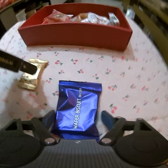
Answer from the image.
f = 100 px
how far away is the spot at x=82, y=17 from the camera in this shot
a) 48 centimetres b) 23 centimetres c) 5 centimetres d) 11 centimetres
b) 23 centimetres
how far away is the shiny blue foil packet @ x=78, y=108 from the camera in this shot
a) 52 centimetres b) 27 centimetres c) 100 centimetres d) 14 centimetres
d) 14 centimetres
In terms of distance to the camera, which is greater: the spot at x=49, y=91 or the spot at x=86, y=46?
a) the spot at x=86, y=46 b) the spot at x=49, y=91
a) the spot at x=86, y=46
What's the depth of the spot at x=82, y=15 in this frame?
a) 32 centimetres b) 23 centimetres c) 16 centimetres d) 45 centimetres
b) 23 centimetres
what is distance of the spot at x=44, y=80 to the camera
a) 19 centimetres b) 12 centimetres c) 8 centimetres
a) 19 centimetres
Distance of the spot at x=143, y=54 from the lens?
a) 5 centimetres b) 11 centimetres c) 23 centimetres
c) 23 centimetres
